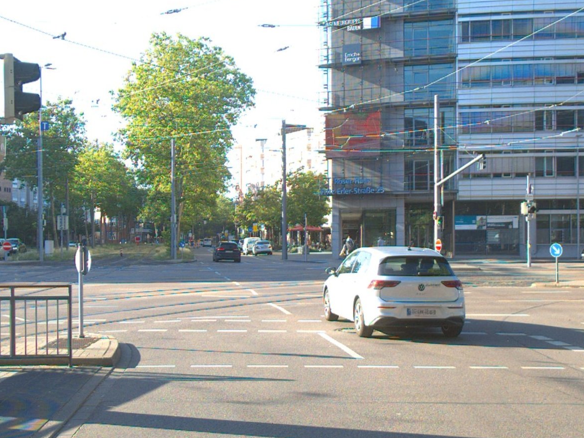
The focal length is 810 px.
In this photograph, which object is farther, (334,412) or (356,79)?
(356,79)

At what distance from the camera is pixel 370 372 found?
31.4ft

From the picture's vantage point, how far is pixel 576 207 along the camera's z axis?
60.3 m

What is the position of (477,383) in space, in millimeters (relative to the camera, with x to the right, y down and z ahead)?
(2032, 1723, 8912)

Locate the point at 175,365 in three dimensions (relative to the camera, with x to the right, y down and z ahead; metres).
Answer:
(-1.47, 1.76, 10.05)

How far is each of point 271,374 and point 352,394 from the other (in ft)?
4.72

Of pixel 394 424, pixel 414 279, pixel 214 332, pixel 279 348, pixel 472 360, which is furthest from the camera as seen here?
pixel 214 332

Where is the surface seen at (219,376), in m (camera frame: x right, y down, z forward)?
(-0.83, 1.73, 9.25)

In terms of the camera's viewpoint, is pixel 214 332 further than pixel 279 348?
Yes

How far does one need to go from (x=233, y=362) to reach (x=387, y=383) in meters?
2.19

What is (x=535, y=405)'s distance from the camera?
25.6 ft

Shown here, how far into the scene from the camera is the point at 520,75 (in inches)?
2400

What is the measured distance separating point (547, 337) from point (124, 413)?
8.58 meters

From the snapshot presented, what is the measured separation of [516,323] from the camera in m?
15.7

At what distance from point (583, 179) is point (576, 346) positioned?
51120mm

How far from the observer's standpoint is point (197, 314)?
1729 centimetres

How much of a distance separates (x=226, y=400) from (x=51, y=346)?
4037 millimetres

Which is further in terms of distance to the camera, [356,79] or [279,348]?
[356,79]

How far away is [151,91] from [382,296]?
55899 mm

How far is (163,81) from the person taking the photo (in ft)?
218

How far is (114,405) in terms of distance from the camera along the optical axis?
756cm

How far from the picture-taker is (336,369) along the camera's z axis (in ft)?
32.1

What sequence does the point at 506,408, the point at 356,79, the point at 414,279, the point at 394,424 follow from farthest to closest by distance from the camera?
the point at 356,79
the point at 414,279
the point at 506,408
the point at 394,424
